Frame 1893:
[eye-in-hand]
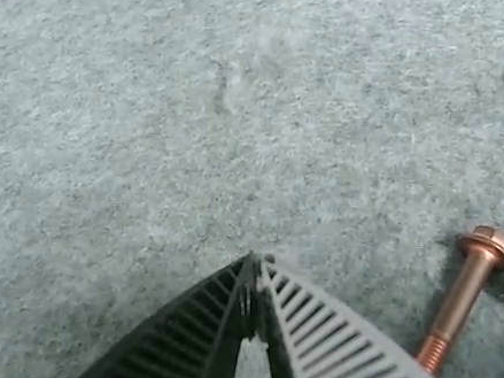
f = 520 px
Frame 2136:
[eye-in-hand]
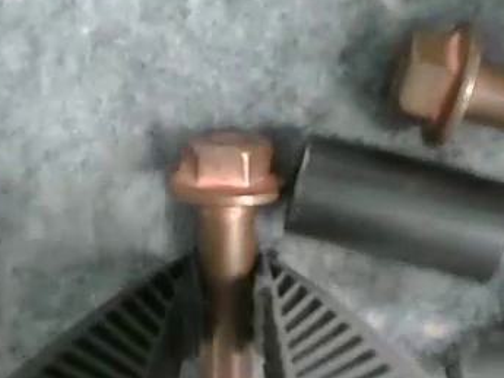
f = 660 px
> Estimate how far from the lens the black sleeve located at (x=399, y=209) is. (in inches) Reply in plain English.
Its depth is about 4.1 inches.
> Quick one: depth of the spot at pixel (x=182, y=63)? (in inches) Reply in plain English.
Roughly 4.5 inches from the viewpoint.
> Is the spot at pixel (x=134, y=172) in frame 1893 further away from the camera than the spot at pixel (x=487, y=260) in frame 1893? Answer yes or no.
Yes.
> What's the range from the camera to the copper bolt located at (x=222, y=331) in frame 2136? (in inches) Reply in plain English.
Somewhere near 4.4 inches.
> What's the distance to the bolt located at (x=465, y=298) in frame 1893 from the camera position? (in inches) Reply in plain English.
The camera is 6.9 inches from the bolt located at (x=465, y=298) in frame 1893.
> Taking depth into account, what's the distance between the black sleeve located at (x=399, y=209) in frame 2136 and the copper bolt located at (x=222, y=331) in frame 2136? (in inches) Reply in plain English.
About 1.4 inches, straight-line.
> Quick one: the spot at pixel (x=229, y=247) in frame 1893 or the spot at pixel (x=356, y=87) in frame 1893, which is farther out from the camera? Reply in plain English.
The spot at pixel (x=356, y=87) in frame 1893 lies farther out.
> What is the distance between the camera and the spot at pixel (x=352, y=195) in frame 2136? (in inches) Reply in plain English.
Maybe 4.1 inches.
